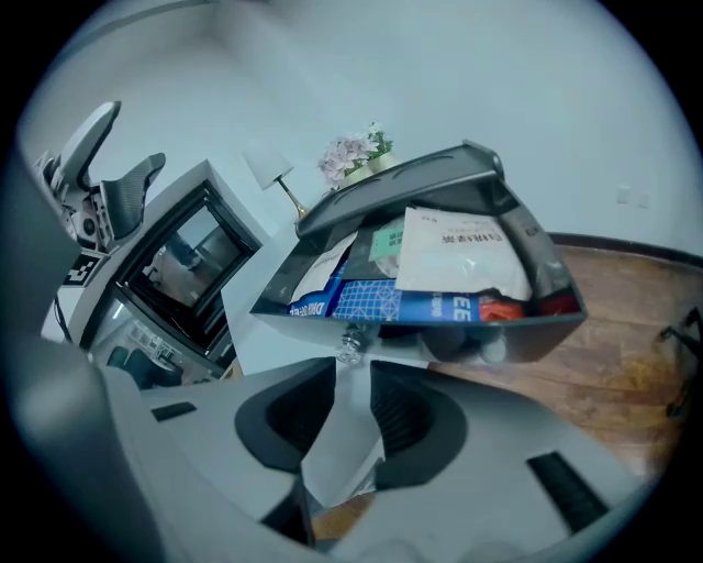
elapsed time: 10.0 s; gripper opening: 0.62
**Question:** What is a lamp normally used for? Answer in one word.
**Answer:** Lighting

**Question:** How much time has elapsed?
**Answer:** 10.0 seconds

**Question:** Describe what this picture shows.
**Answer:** A fisheye view over a gripper shows an open dark box filled with packets, with a lamp and flowers behind it and a wooden floor to the right.

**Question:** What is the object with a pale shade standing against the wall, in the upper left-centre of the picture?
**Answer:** It is a table lamp.

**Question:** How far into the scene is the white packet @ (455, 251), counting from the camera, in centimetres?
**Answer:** 10.0

